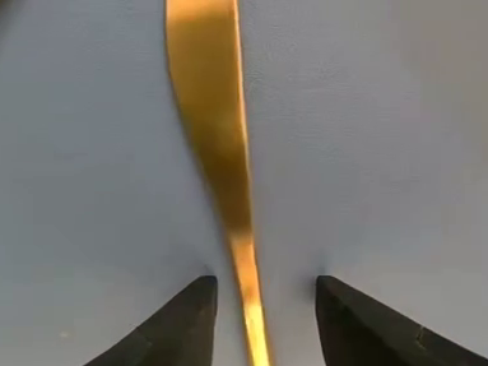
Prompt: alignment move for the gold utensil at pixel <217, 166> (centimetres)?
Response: left 1.5 centimetres / up 3.3 centimetres

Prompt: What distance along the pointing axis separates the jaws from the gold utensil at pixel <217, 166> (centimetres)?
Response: 0.7 centimetres

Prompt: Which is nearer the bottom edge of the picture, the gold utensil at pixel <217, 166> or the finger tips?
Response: the finger tips

